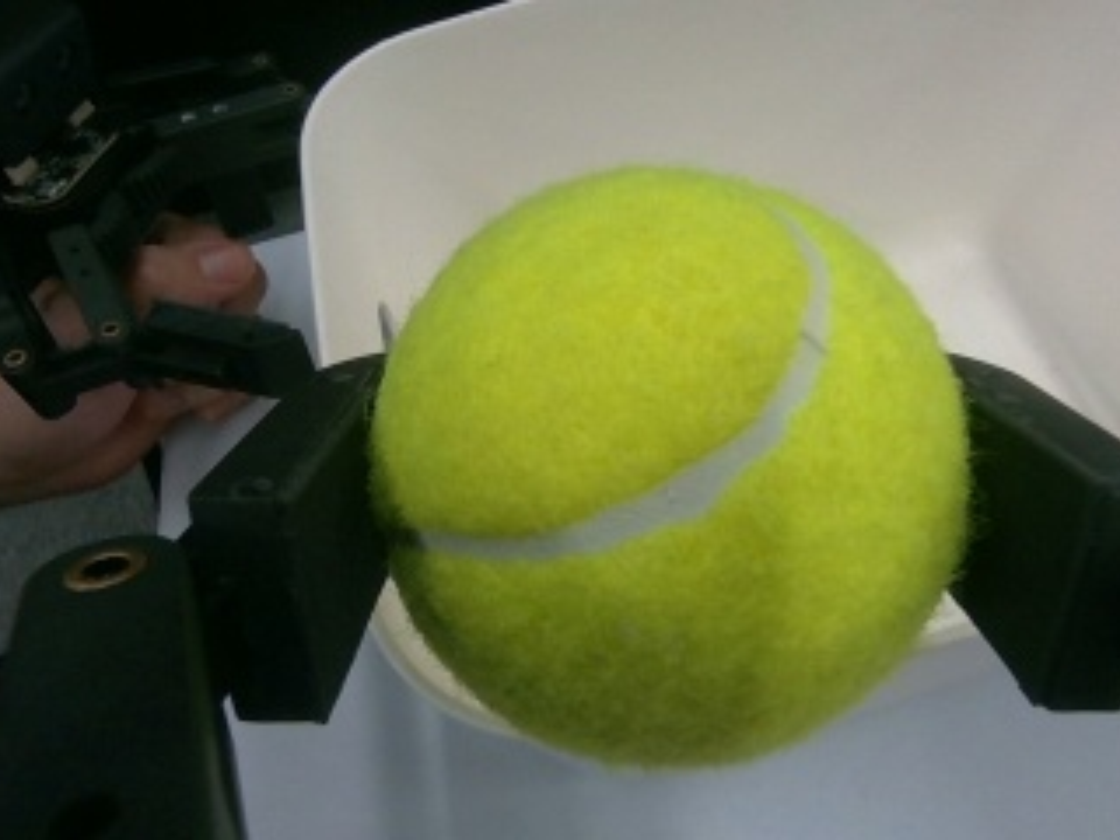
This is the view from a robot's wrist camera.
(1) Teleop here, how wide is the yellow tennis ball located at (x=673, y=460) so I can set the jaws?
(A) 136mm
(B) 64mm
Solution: (B)
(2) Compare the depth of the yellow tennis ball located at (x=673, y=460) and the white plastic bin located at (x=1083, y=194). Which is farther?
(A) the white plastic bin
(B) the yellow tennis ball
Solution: (A)
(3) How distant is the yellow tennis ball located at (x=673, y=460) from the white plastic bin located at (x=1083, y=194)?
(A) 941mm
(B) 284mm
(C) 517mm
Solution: (B)
